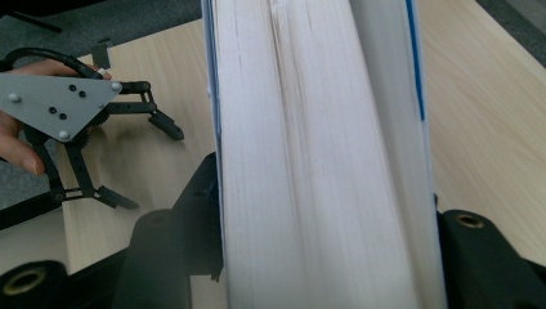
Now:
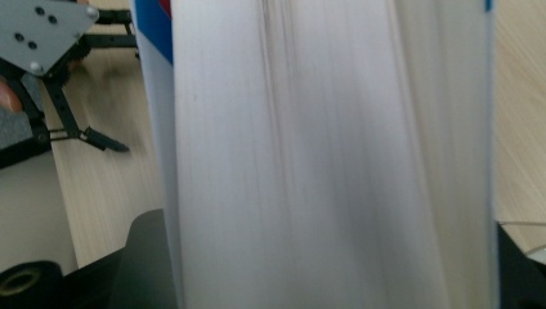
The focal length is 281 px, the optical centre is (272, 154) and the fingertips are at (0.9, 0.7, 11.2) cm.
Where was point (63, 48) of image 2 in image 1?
[89, 117]
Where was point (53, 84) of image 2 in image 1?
[74, 147]
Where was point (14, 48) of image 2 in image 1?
[47, 119]
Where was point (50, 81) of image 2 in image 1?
[71, 145]
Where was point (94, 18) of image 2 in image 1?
[117, 91]
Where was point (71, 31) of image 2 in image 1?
[97, 103]
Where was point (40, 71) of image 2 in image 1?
[67, 138]
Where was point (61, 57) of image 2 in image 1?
[85, 125]
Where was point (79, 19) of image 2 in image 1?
[104, 93]
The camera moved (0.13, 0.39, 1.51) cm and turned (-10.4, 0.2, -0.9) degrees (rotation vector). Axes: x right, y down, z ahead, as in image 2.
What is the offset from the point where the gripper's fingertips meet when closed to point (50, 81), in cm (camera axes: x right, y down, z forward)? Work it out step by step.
In image 1: (71, 145)
Lens distortion: small
With the camera's turn undone = (71, 145) rotated by (10.4, -0.2, 0.9) degrees = (65, 90)
Shift in x = 65 − 50 = 15 px
Pixels from centre = 65 − 272 = -207 px
Depth = (focal length × move right − pixels from centre × move ahead) / shift = (281 × 0.13 − (-207) × 1.51) / 15 = (36.53 − (-312.57)) / 15 = 349.1 / 15 = 23.3 cm
Right of the camera ≈ -18.6 cm
Down from the camera ≈ -6.1 cm
From the fingertips = (right, down, depth) − fingertips = (-18.6, -6.1, 23.3) − (0.9, 0.7, 11.2) = (-19.5, -6.8, 12.1) cm
Between the fingers? no
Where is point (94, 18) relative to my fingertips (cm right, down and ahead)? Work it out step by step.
In image 1: (117, 91)
Lens distortion: small
With the camera's turn undone = (117, 91) rotated by (10.4, -0.2, 0.9) degrees = (108, 32)
Shift in x = 108 − 94 = 14 px
Pixels from centre = 108 − 272 = -164 px
Depth = (focal length × move right − pixels from centre × move ahead) / shift = (281 × 0.13 − (-164) × 1.51) / 14 = (36.53 − (-247.64)) / 14 = 284.17 / 14 = 20.3 cm
Right of the camera ≈ -13.0 cm
Down from the camera ≈ -9.9 cm
From the fingertips = (right, down, depth) − fingertips = (-13.0, -9.9, 20.3) − (0.9, 0.7, 11.2) = (-13.9, -10.6, 9.1) cm
Between the fingers? no
